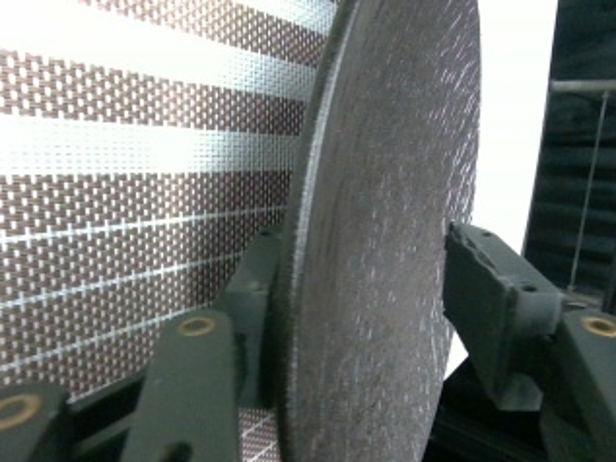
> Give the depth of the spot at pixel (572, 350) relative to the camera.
6.2 cm.
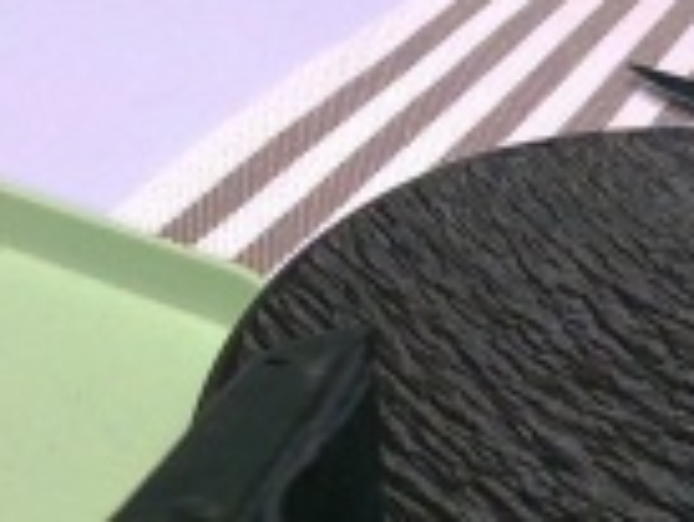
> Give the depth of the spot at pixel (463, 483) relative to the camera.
20.2 cm.
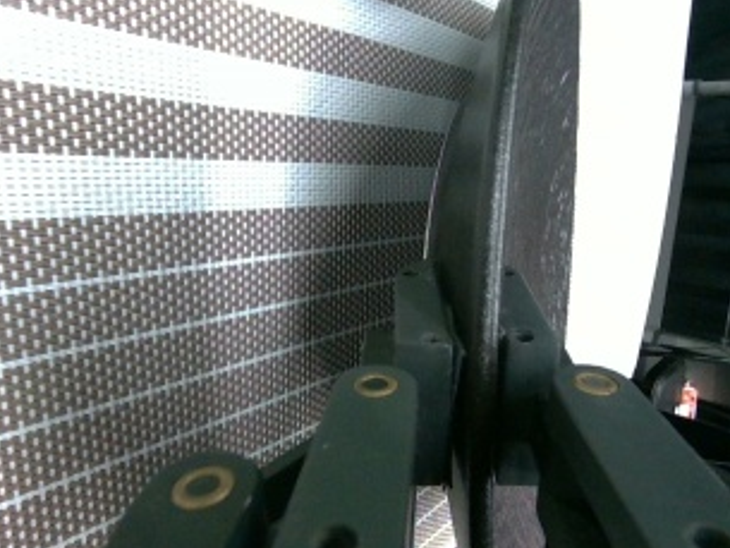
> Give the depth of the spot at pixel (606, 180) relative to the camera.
29.1 cm.
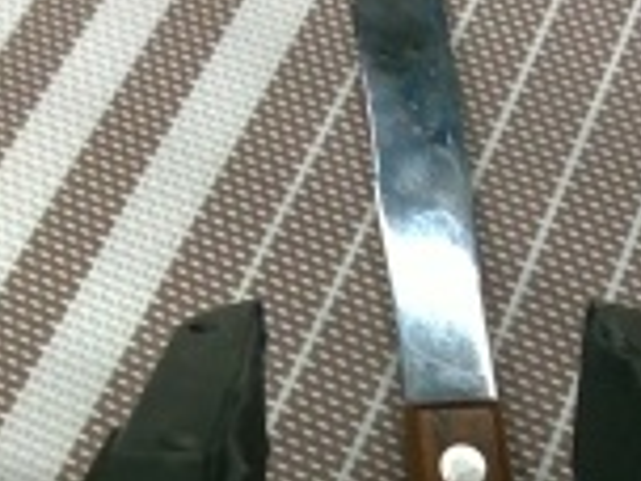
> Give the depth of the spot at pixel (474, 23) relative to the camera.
15.6 cm.
